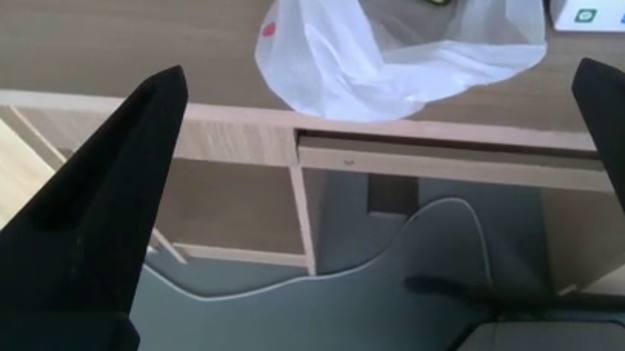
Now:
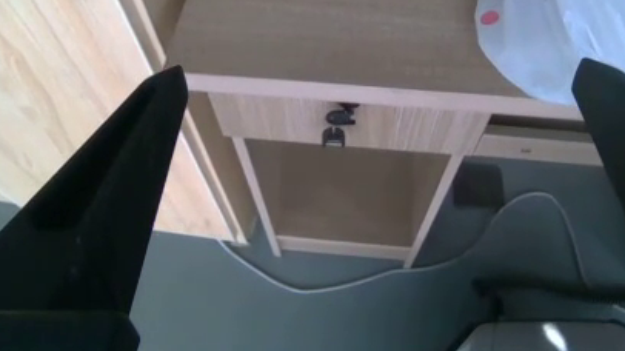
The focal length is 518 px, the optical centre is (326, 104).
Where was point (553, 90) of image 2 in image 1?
[310, 103]
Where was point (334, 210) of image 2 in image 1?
[234, 217]
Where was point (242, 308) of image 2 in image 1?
[143, 316]
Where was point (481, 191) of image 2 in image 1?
[394, 198]
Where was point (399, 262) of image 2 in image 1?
[304, 269]
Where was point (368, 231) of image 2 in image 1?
[266, 238]
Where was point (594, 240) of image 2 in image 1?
[506, 247]
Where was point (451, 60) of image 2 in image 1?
[238, 72]
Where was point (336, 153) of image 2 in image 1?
hidden
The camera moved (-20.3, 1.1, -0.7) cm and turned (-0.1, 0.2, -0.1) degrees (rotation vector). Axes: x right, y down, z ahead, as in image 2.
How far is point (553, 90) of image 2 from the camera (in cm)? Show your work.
Match in image 1: (310, 103)
Lens distortion: small
With the camera's turn undone = (310, 103) rotated by (0.1, -0.2, 0.1) degrees = (308, 102)
Parallax in x = 308 - 553 = -245 px
Pixels from centre = 308 - 326 = -18 px
Depth = (focal length × move right - pixels from centre × move ahead) / parallax = (518 × (-20.3) - (-18) × (-0.7)) / (-245) = (-10515.4 - 12.6) / (-245) = -10528 / (-245) = 43.0 cm
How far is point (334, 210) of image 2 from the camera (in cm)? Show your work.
Match in image 1: (234, 217)
Lens distortion: small
With the camera's turn undone = (234, 217) rotated by (0.1, -0.2, 0.1) degrees = (232, 216)
Parallax in x = 232 - 334 = -102 px
Pixels from centre = 232 - 326 = -94 px
Depth = (focal length × move right - pixels from centre × move ahead) / parallax = (518 × (-20.3) - (-94) × (-0.7)) / (-102) = (-10515.4 - 65.8) / (-102) = -10581.2 / (-102) = 103.7 cm
